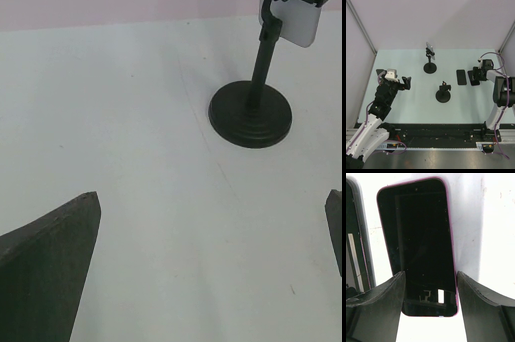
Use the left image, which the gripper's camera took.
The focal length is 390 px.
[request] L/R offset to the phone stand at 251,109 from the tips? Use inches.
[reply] 1.9 in right
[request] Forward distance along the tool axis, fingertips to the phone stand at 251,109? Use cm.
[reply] 28.3 cm
